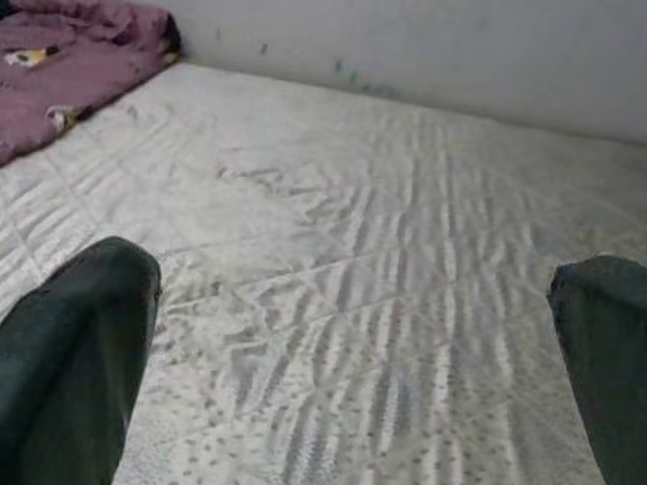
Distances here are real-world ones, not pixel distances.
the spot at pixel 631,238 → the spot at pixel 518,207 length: 18 cm.
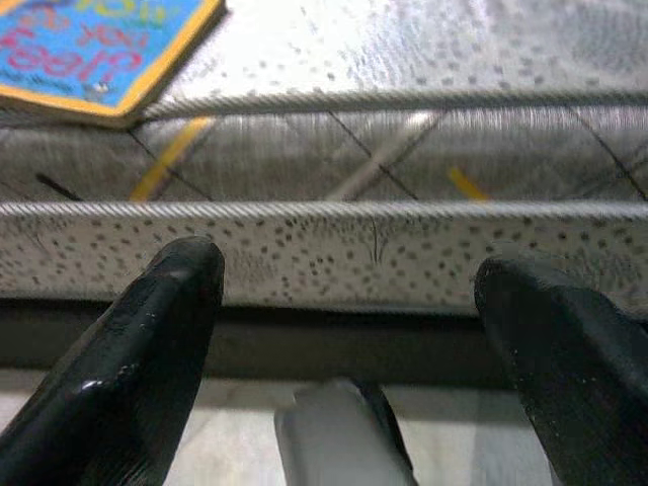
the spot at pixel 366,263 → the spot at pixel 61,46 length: 28 cm.
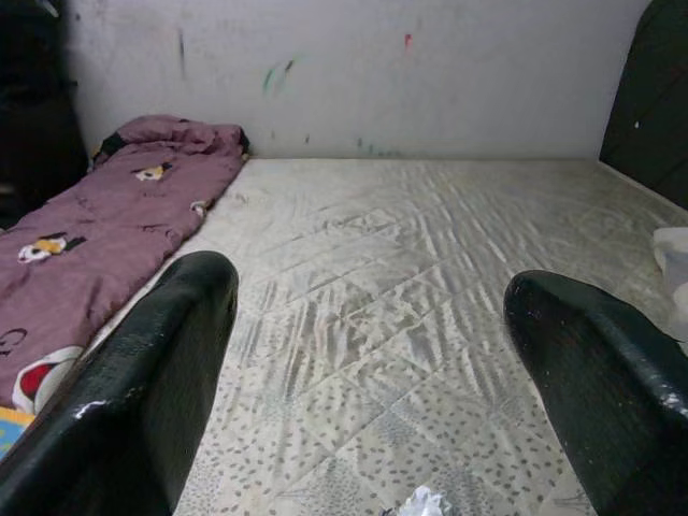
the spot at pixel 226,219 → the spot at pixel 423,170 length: 67 cm.
